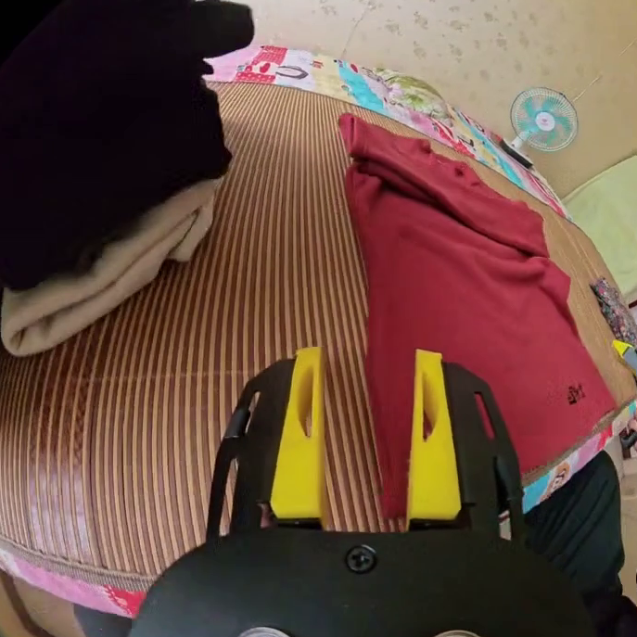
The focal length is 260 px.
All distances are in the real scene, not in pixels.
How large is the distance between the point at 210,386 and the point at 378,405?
0.447ft

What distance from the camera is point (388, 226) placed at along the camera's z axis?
0.32m

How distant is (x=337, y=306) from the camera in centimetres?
24.9

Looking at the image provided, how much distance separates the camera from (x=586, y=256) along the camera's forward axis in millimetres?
698

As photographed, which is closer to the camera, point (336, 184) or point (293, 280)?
point (293, 280)

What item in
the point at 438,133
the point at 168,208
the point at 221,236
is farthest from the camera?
the point at 438,133

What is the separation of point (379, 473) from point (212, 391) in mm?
144

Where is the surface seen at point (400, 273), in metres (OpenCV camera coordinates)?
(0.091, -0.053, 0.287)

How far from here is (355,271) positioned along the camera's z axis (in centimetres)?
27.9

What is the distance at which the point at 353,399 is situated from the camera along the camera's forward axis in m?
0.21

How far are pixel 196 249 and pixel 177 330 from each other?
89 mm

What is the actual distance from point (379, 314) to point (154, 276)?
0.22 metres

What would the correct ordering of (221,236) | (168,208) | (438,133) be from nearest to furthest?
(168,208)
(221,236)
(438,133)

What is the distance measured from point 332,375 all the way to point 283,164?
312mm

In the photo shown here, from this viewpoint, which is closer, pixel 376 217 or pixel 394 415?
pixel 394 415

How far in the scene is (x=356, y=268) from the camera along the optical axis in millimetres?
282

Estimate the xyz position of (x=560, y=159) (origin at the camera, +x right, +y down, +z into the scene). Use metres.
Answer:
(1.637, -1.271, 1.167)

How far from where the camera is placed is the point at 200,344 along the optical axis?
8.05 inches

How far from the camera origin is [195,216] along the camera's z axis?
0.23 m

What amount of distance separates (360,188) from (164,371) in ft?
1.07

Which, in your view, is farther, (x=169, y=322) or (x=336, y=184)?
(x=336, y=184)

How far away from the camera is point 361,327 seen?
0.801ft

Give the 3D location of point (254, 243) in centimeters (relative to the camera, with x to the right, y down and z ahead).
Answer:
(-6.7, -7.7, 26.7)
